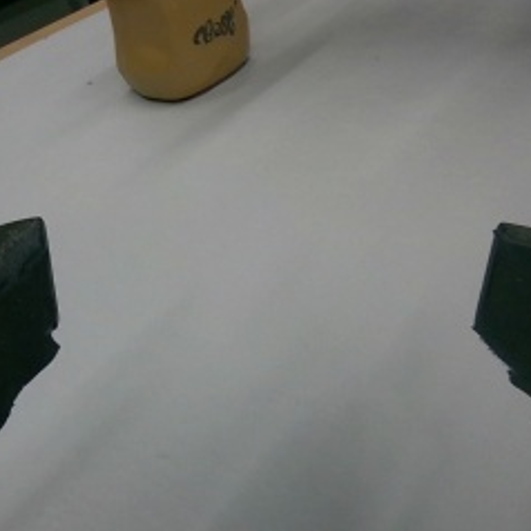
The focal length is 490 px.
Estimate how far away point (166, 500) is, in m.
0.130
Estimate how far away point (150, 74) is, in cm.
28.0
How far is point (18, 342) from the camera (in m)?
0.080
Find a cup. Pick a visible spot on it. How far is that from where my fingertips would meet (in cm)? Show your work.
Where the fingertips would meet: at (275, 272), depth ≈ 11.2 cm
Cup: at (181, 47), depth ≈ 26.7 cm
Ahead = object depth - fingertip depth = 26.7 - 11.2 = 15.5 cm
Right of the fingertips ≈ -3.8 cm
Down from the fingertips ≈ -12.1 cm
Distance = sqrt(ahead^2 + right^2 + down^2) = sqrt(15.5^2 + (-3.8)^2 + (-12.1)^2) = 20.0 cm
